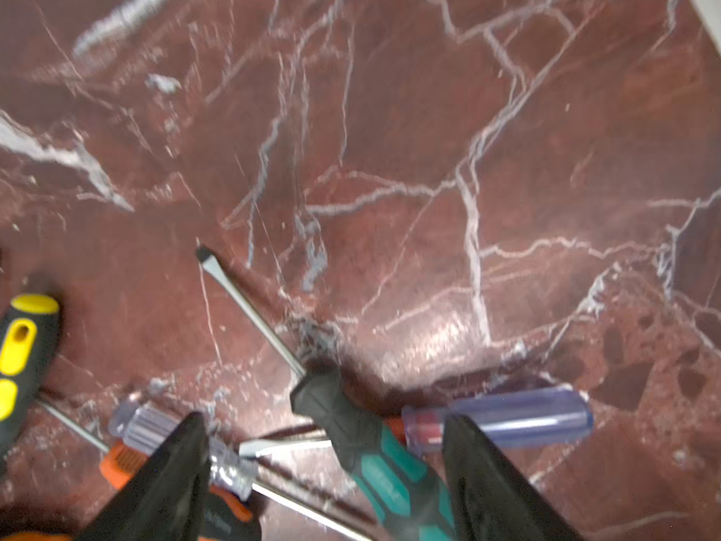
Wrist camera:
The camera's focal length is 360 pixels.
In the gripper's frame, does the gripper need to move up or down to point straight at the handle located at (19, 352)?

down

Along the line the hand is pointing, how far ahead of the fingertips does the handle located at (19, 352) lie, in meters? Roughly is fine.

roughly 0.06 metres

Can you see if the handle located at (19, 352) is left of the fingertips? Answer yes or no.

yes

